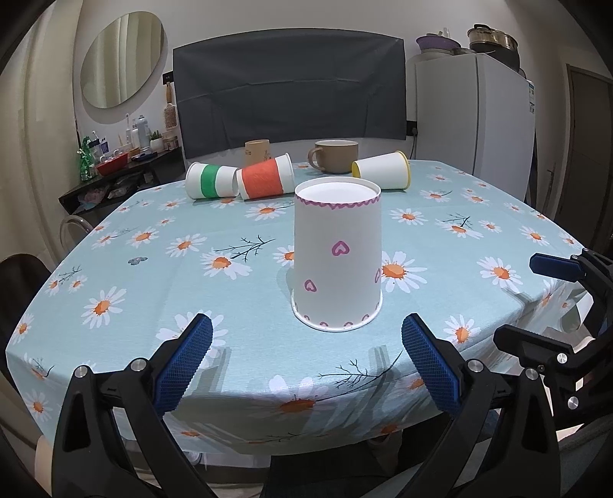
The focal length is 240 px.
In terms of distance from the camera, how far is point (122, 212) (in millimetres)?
425

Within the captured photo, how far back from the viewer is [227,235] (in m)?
0.288

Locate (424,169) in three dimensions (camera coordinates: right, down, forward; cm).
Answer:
(32.5, -22.0, 56.4)

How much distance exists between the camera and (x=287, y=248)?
0.840ft

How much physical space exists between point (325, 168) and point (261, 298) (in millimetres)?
387

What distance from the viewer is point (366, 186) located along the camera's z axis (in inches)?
5.63

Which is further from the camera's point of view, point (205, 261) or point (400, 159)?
point (400, 159)

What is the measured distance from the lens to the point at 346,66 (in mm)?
884

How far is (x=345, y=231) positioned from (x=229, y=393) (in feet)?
0.392

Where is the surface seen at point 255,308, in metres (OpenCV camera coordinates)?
(-0.040, 0.047, 0.181)

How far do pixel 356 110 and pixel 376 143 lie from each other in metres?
0.206

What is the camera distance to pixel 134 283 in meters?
0.209

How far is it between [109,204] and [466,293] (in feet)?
3.946

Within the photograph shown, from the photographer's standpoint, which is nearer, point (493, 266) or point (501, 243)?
point (493, 266)

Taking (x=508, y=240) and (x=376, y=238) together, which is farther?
(x=508, y=240)

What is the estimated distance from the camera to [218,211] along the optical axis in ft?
1.182

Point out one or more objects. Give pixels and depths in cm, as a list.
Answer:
- yellow-rimmed white cup (381, 170): 37.1 cm
- brown mug (335, 155): 47.1 cm
- green-striped cup (210, 180): 37.7 cm
- fridge (475, 115): 65.2 cm
- daisy tablecloth (153, 268): 23.4 cm
- orange cup (265, 182): 36.3 cm

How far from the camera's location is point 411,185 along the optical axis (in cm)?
43.5
